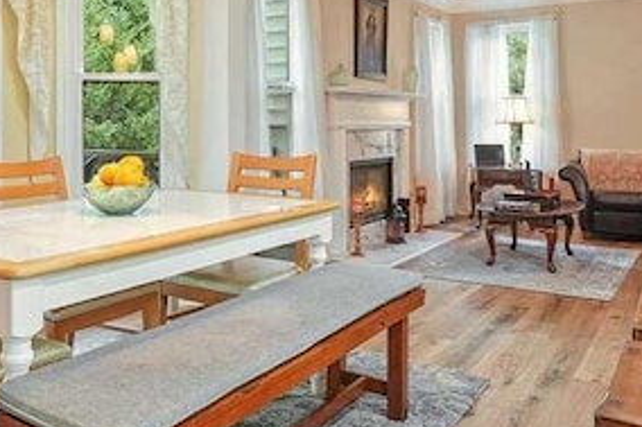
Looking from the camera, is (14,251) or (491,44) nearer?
(14,251)

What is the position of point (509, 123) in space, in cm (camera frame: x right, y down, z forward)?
(202, -103, 777)

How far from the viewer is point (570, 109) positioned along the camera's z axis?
7.86 meters

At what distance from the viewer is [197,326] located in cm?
185

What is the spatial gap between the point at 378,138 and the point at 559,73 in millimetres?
2598

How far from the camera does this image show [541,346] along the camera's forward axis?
140 inches

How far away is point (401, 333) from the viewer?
251cm

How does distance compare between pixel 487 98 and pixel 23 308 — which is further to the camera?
pixel 487 98

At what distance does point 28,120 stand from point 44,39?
45 centimetres

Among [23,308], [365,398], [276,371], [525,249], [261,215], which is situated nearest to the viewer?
[23,308]

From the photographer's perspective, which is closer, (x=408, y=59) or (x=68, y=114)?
(x=68, y=114)

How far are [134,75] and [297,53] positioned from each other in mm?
1619

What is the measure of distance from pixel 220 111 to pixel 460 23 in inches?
201

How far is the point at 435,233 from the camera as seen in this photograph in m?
6.85

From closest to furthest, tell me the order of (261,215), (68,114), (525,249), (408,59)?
(261,215)
(68,114)
(525,249)
(408,59)

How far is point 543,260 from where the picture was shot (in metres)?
5.61

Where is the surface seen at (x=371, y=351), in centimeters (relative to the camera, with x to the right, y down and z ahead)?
(21, 64, 334)

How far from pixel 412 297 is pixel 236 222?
30.0 inches

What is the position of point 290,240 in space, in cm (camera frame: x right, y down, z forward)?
(-12, 9, 243)

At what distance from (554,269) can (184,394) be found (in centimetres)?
425

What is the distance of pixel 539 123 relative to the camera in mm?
7809

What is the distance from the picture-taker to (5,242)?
1.68 metres

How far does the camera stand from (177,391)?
1.45 metres
